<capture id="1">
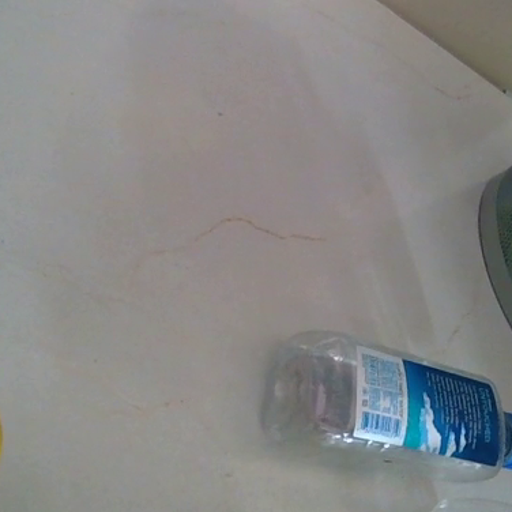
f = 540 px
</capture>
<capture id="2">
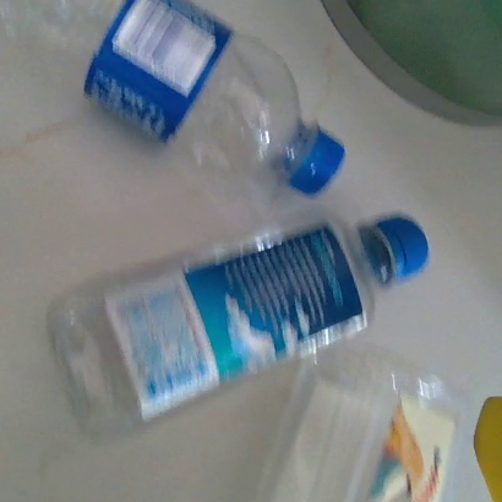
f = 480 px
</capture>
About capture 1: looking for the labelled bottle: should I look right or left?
Right

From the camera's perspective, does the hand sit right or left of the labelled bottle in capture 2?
Right

